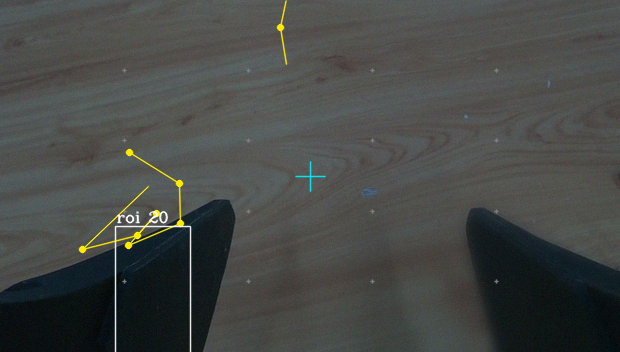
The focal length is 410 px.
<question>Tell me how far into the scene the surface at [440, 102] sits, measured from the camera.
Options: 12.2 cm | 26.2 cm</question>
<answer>26.2 cm</answer>
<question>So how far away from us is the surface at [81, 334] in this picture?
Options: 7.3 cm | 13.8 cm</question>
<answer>7.3 cm</answer>
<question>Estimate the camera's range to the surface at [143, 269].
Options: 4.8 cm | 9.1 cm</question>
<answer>9.1 cm</answer>
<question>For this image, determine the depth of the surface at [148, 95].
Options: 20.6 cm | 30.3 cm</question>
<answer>30.3 cm</answer>
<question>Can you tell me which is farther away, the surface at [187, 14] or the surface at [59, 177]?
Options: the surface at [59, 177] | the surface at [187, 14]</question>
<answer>the surface at [187, 14]</answer>
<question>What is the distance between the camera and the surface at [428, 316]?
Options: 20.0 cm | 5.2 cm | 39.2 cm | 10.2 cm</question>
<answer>20.0 cm</answer>
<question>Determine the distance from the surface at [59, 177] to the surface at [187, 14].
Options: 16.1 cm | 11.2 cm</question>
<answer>16.1 cm</answer>
